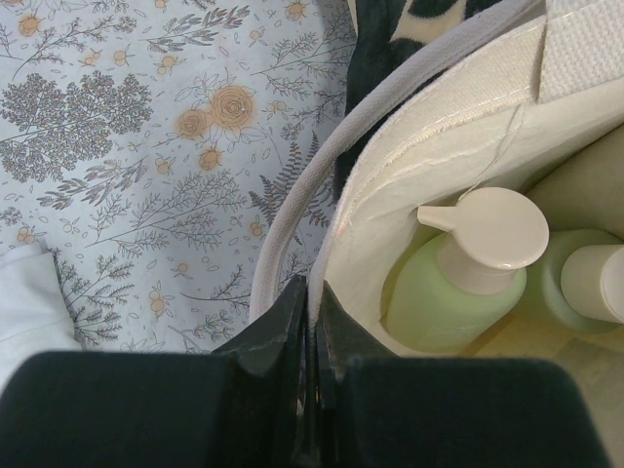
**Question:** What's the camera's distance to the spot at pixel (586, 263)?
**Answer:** Close to 22.4 centimetres.

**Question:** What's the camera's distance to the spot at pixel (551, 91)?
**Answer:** Close to 12.4 centimetres.

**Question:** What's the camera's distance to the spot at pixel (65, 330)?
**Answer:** Close to 32.8 centimetres.

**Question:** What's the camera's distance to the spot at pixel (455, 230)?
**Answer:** Close to 19.4 centimetres.

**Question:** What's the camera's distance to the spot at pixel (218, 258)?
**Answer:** Close to 35.9 centimetres.

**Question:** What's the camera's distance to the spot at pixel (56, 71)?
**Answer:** Close to 36.4 centimetres.

